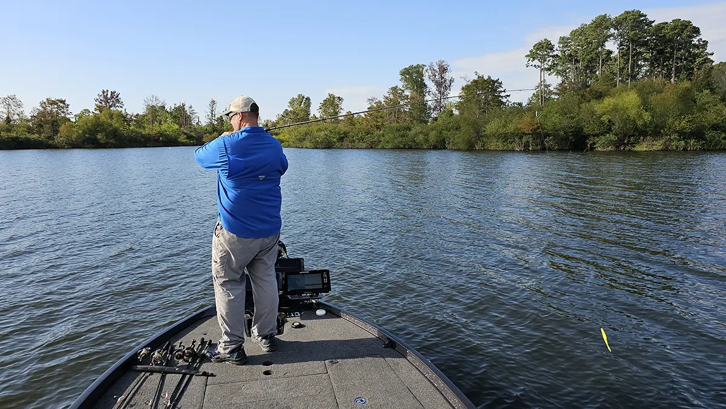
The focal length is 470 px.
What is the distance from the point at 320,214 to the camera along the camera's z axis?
56.4ft

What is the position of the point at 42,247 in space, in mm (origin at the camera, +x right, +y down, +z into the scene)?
(-8376, 1121, 12195)

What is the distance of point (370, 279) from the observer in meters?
9.80

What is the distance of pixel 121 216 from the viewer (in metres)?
16.6

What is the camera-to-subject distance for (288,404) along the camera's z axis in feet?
12.0

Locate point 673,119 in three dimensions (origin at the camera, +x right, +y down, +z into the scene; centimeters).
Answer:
(3272, -899, 4922)

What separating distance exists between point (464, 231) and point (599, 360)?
768cm

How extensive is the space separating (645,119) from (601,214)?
137 ft

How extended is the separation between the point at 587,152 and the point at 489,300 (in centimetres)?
4544

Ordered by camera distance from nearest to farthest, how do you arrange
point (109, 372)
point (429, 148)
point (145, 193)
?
point (109, 372) → point (145, 193) → point (429, 148)

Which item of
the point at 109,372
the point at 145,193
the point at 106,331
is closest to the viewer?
the point at 109,372

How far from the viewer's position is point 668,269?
33.0 feet

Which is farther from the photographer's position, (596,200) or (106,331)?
(596,200)

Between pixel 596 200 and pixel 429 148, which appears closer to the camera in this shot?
pixel 596 200

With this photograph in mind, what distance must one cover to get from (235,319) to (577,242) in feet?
34.4

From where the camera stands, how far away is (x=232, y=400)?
3.71 m

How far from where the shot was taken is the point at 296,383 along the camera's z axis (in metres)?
3.99

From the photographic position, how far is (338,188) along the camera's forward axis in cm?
2495

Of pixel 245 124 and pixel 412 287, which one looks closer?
pixel 245 124

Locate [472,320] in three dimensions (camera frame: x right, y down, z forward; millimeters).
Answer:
(1804, 1919, 7719)

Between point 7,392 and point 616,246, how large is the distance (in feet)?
40.9

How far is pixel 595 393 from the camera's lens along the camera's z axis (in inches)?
221

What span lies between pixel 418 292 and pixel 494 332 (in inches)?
81.1
